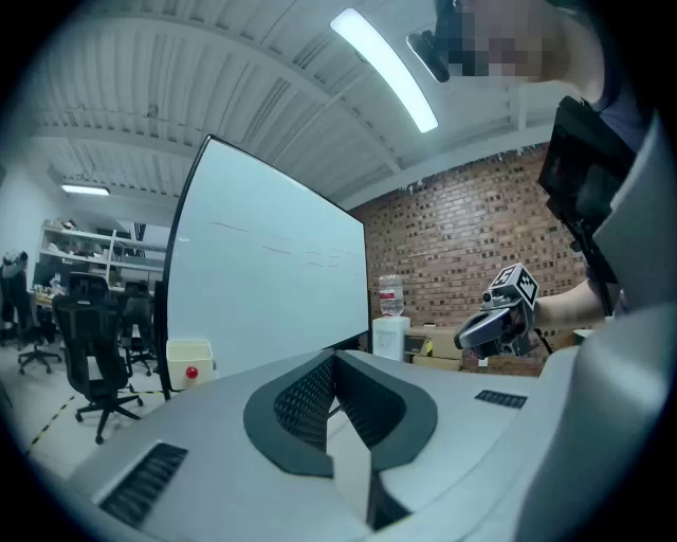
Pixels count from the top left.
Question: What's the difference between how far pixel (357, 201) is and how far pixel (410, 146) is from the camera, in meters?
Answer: 0.8

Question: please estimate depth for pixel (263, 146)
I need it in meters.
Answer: 1.7

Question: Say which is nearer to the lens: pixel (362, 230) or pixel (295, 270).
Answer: pixel (295, 270)

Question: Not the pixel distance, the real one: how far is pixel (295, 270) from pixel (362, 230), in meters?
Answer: 0.7

